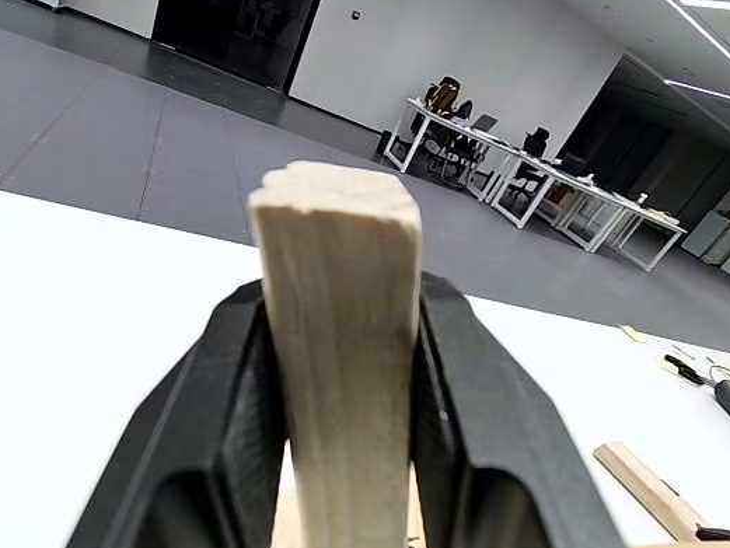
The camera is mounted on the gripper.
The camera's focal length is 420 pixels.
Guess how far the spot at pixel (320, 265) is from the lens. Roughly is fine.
67 mm

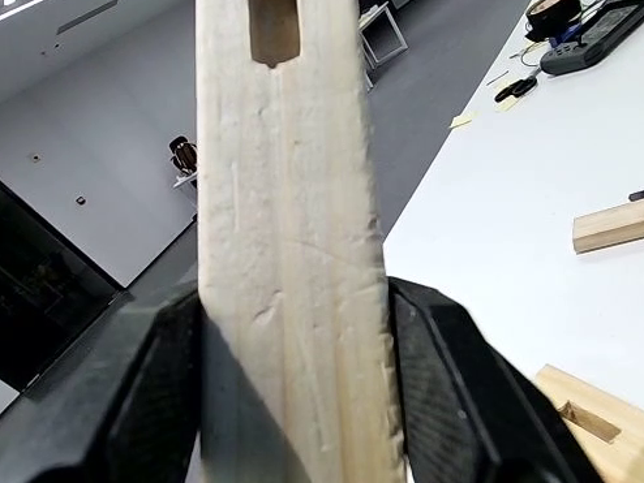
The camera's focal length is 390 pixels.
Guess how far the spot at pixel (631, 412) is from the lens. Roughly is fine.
222 mm

